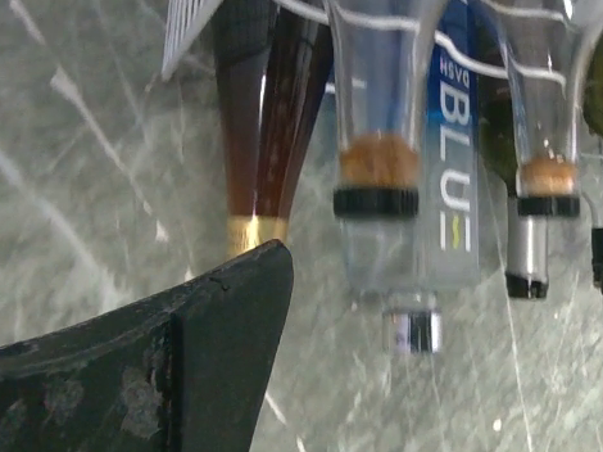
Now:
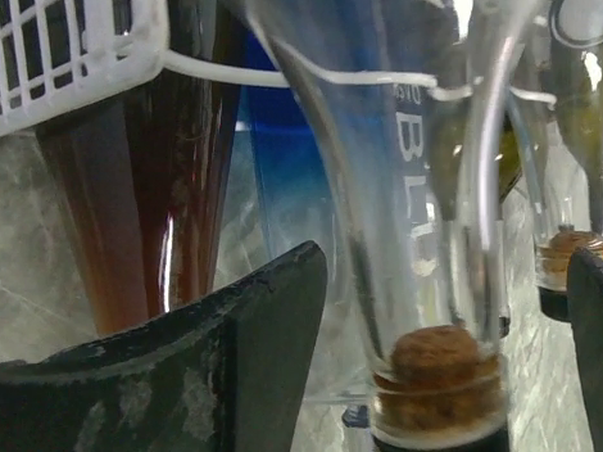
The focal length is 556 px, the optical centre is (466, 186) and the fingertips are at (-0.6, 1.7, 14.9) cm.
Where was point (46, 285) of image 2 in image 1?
[207, 169]
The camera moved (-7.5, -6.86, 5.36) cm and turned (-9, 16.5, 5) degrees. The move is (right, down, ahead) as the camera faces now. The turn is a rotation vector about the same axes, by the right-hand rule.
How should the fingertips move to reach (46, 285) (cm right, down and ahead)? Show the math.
Match in image 1: (207, 169)
Lens distortion: small
Corrected for the turn = (207, 169) rotated by (9, -16.5, -5) degrees = (-37, 103)
Disparity in y = 103 - 285 = -182 px
Pixels from centre = 103 - 186 = -83 px
Depth = (focal length * move down - pixels from centre * move ahead) / disparity = (556 * (-6.86) - (-83) * 5.36) / (-182) = (-3814.16 - (-444.88)) / (-182) = -3369.28 / (-182) = 18.5 cm
Right of the camera ≈ -14.2 cm
Down from the camera ≈ 3.4 cm
From the fingertips = (right, down, depth) - fingertips = (-14.2, 3.4, 18.5) - (-0.6, 1.7, 14.9) = (-13.6, 1.7, 3.6) cm
Between the fingers? no
